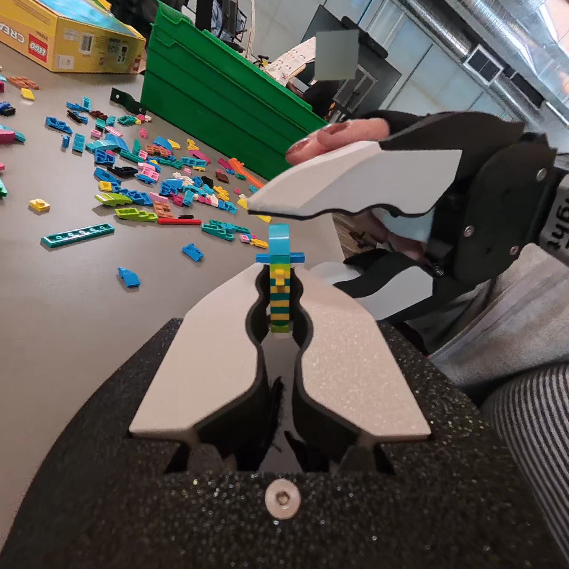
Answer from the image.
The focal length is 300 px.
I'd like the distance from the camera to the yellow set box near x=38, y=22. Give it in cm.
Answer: 34.6 cm
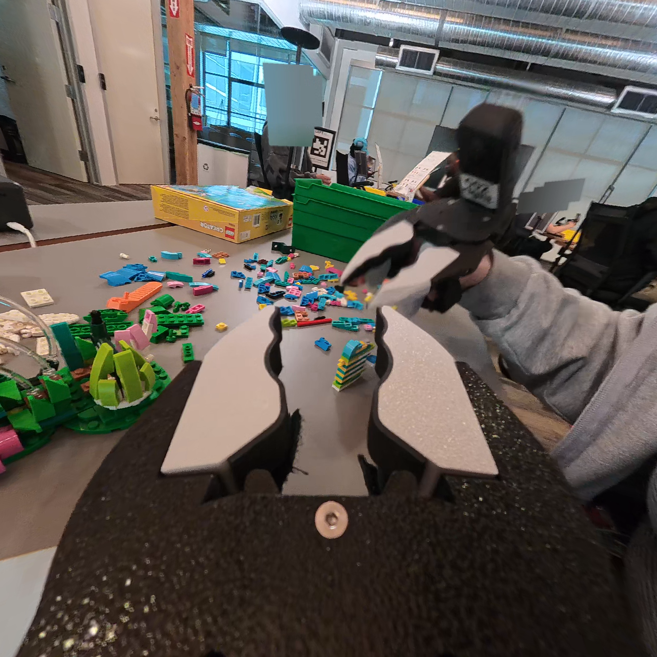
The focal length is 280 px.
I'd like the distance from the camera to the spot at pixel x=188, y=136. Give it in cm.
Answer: 304.7 cm
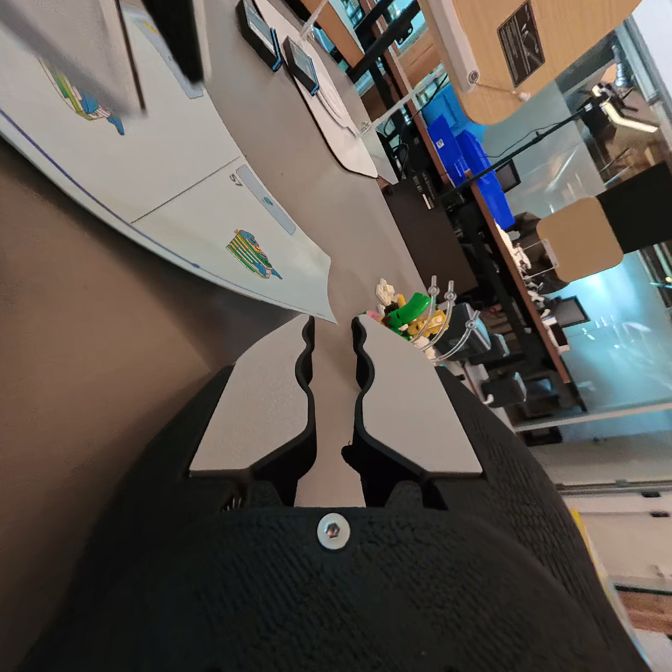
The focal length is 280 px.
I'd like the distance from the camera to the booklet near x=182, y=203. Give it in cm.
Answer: 14.4 cm
